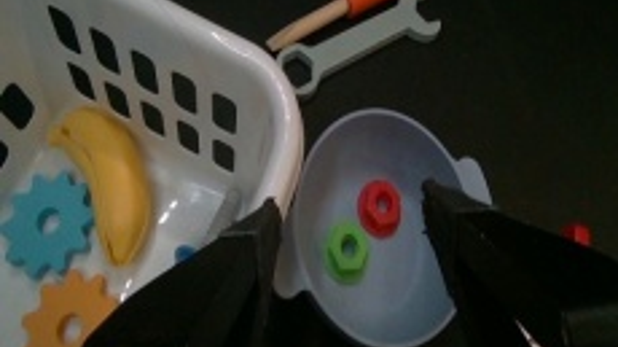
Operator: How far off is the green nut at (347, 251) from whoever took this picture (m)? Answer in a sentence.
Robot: From where the picture was taken, the green nut at (347, 251) is about 0.301 m away.
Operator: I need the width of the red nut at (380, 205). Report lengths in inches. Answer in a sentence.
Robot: The estimated width of the red nut at (380, 205) is 1.2 in.
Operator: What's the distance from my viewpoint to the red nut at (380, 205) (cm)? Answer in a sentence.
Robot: Seen from the camera, the red nut at (380, 205) lies at a depth of 31.6 cm.
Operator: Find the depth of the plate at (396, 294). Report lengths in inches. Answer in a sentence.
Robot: The z-distance from the camera to the plate at (396, 294) is 11.9 in.
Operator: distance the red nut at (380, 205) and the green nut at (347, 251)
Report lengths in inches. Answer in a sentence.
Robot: The estimated distance from the green nut at (347, 251) to the red nut at (380, 205) is 1.4 in.
